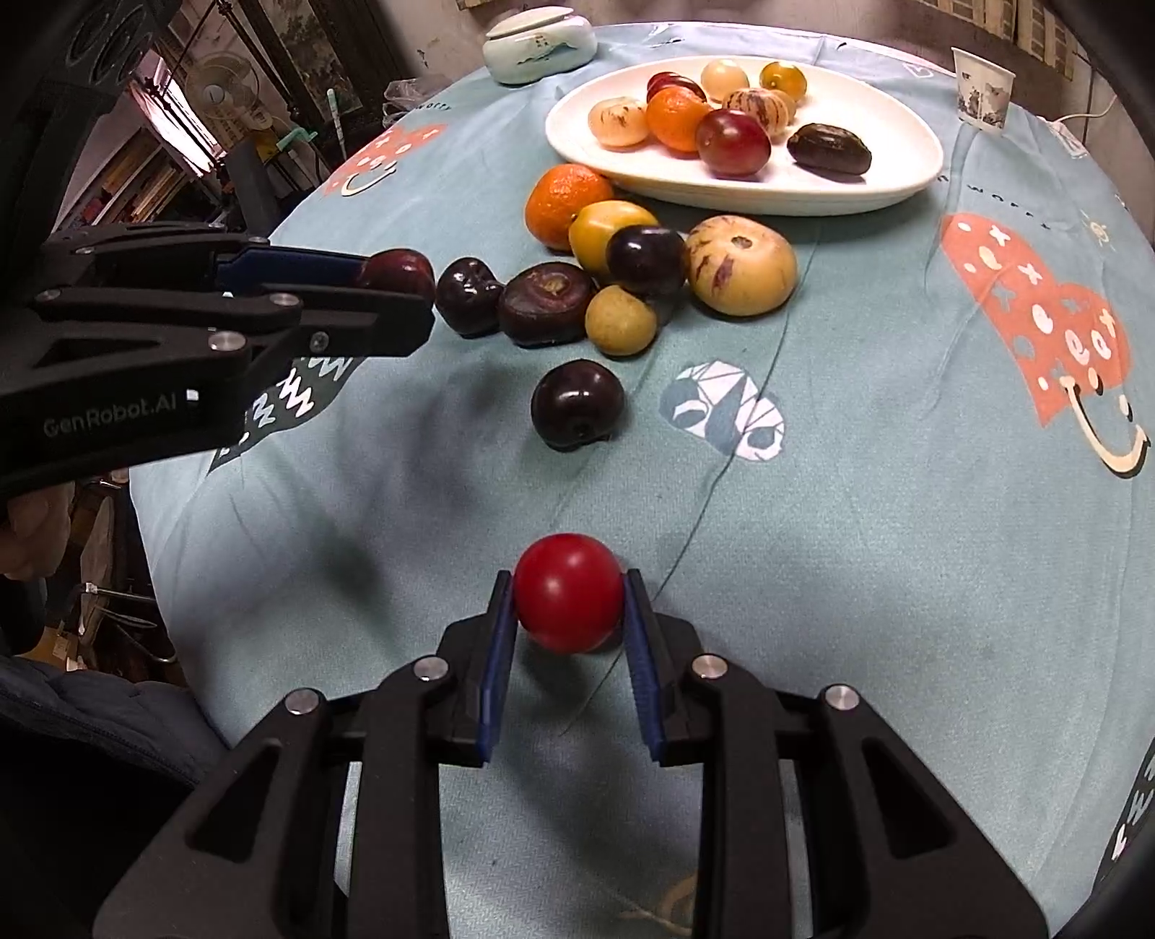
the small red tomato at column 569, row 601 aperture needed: 3cm.
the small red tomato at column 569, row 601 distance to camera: 10cm.
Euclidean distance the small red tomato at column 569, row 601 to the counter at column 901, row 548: 11cm.
